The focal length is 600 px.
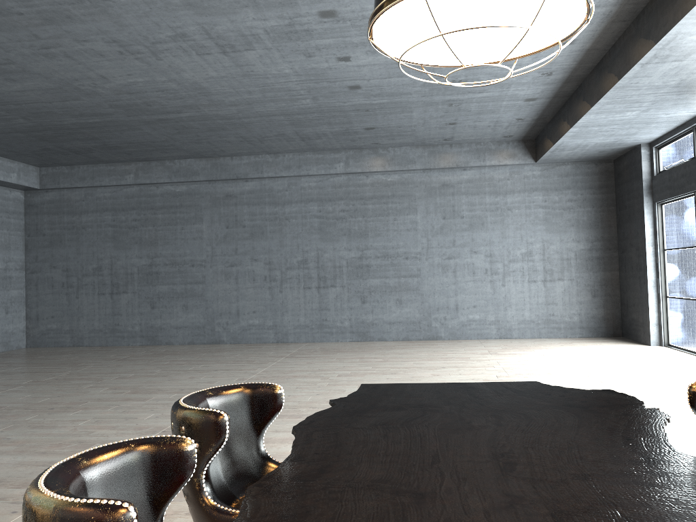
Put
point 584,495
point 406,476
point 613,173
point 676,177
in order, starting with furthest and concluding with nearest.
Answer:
point 613,173 > point 676,177 > point 406,476 > point 584,495

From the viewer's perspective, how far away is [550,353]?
1067 centimetres

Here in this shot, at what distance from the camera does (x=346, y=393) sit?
7612 millimetres

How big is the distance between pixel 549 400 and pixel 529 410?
214mm

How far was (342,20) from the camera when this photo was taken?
6.73 meters

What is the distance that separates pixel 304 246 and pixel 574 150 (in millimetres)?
6097

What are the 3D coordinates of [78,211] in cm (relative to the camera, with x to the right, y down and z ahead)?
(-650, -104, 1453)

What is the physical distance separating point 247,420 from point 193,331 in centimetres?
1239

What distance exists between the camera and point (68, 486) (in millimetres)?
1198

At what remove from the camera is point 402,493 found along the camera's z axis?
1.54m

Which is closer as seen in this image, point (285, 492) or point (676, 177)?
point (285, 492)

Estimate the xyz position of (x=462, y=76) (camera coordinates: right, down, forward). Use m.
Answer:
(1.67, -2.60, 8.77)

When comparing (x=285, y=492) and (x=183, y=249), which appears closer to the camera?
(x=285, y=492)

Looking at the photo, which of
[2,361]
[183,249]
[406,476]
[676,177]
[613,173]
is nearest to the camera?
[406,476]

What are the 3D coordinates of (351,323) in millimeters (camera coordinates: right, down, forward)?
(69, 1545, 13640)

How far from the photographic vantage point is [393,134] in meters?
12.2

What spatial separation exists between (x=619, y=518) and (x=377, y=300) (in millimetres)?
12243

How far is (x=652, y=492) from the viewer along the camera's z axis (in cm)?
149

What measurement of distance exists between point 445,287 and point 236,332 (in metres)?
4.91

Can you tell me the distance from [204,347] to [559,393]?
454 inches

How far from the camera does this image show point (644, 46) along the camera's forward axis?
21.8 ft

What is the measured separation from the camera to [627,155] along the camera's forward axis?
12.2 metres

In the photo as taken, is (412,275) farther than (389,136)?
Yes
